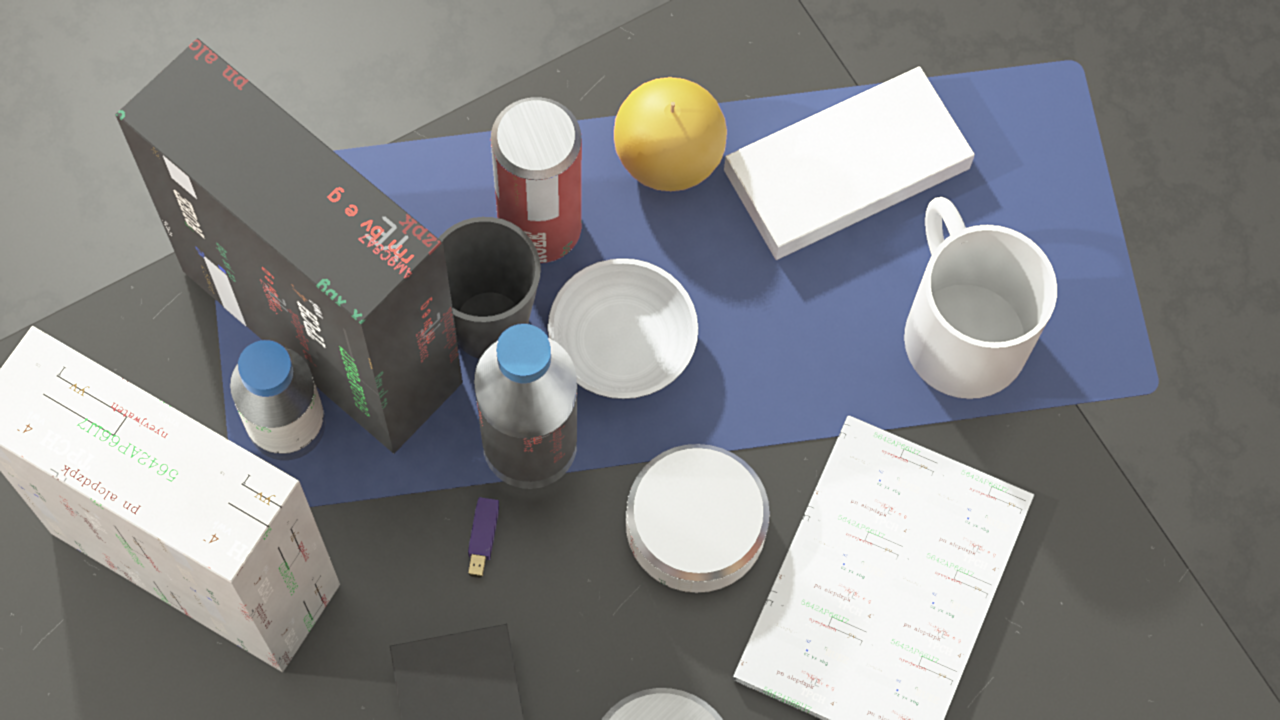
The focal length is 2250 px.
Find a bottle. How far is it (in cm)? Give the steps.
Location: (277, 401)
Edge pixels: (239, 412), (315, 387)
Apparent size = √((315 - 239)² + (412 - 387)²) = 80 px
True size ≈ 4.6 cm
Distance = focal length · true size / apparent size = 2250 · 4.6 / 80 = 129.4 cm
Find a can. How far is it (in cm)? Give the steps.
Location: (539, 173)
Edge pixels: (494, 180), (581, 180)
Apparent size = 581 - 494 = 87 px
True size ≈ 5.1 cm
Distance = focal length · true size / apparent size = 2250 · 5.1 / 87 = 131.9 cm
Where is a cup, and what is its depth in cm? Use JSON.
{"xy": [489, 279], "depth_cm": 139.6}
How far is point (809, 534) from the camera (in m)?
1.36
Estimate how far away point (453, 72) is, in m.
2.37
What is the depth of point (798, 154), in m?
1.43
